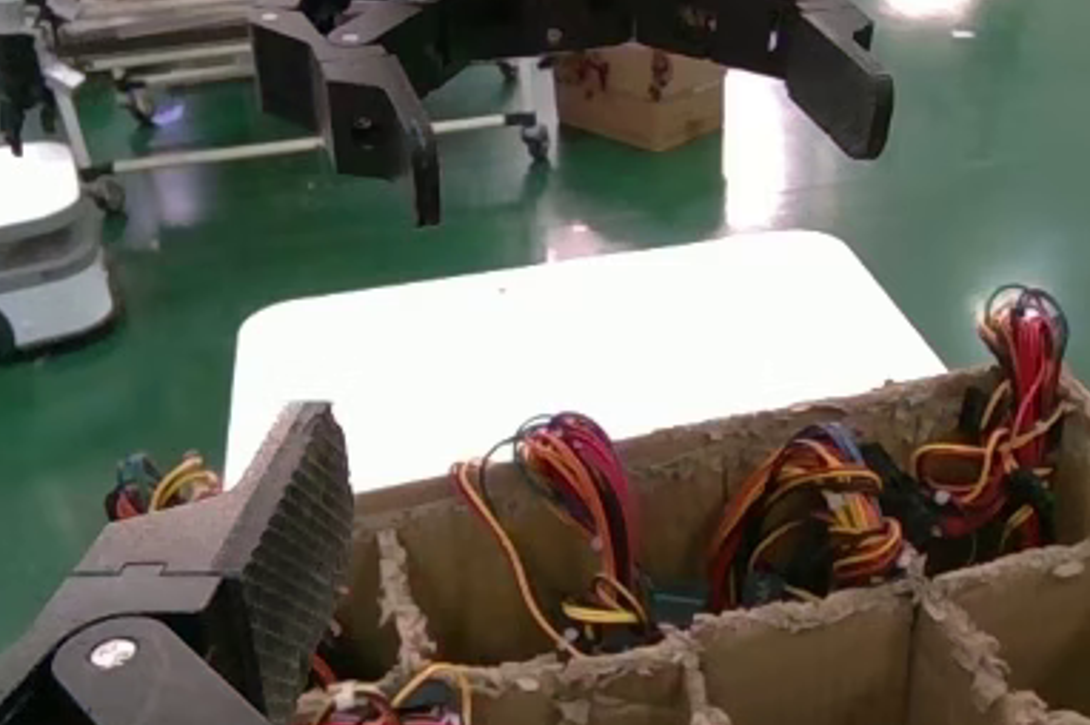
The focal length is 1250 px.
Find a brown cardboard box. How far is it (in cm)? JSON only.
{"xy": [637, 98], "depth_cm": 290.4}
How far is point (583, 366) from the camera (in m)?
1.024
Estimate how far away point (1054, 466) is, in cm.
51.1
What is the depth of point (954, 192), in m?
2.805
